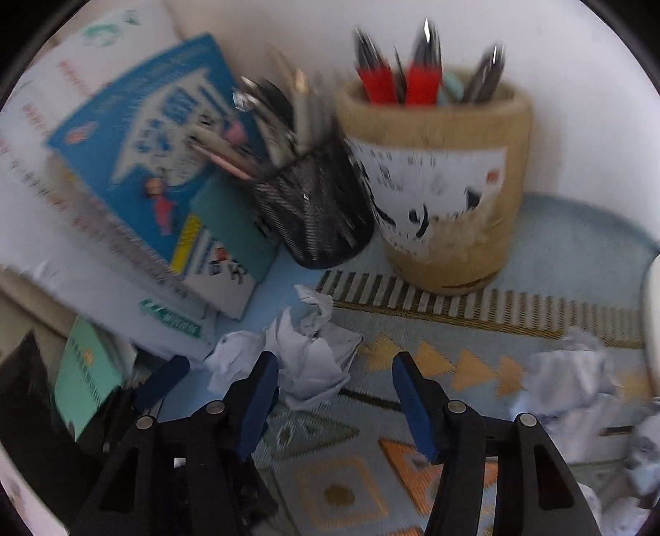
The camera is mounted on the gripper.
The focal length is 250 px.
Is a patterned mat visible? yes
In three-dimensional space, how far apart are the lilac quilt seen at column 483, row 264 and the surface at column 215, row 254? I don't see the lilac quilt anywhere in the frame.
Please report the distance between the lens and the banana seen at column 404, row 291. I can't find the banana in this picture.
